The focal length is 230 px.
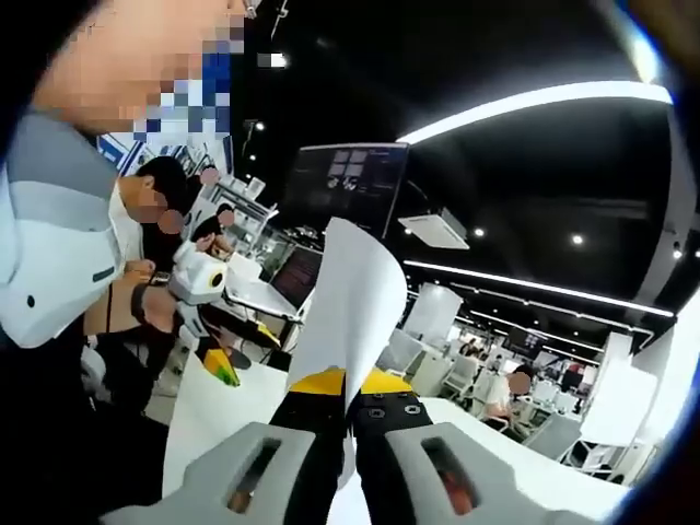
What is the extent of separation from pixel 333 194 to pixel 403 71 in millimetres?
1702

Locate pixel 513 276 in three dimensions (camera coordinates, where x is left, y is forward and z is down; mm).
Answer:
(-3348, 3876, 203)

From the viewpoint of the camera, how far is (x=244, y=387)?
431 mm

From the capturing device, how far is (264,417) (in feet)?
1.195

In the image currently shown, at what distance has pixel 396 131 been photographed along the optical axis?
2357mm

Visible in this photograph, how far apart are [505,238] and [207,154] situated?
4.866m

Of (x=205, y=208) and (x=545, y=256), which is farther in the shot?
(x=205, y=208)

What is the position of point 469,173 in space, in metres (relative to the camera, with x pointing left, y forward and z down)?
(-1.441, 2.355, -1.120)

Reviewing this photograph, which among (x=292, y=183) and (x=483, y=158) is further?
(x=483, y=158)

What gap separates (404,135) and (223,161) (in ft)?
12.628

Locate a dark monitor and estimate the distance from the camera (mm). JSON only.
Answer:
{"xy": [345, 185], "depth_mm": 853}

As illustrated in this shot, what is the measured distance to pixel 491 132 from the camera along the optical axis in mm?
1645

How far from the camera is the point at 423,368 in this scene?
3.458 m

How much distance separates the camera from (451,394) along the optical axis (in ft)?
11.015

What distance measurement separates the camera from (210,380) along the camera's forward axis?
37.8cm

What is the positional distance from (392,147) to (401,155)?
5.8 cm

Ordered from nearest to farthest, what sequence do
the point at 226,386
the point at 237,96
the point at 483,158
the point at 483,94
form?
the point at 226,386 < the point at 483,94 < the point at 483,158 < the point at 237,96

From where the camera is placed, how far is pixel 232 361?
49.6cm
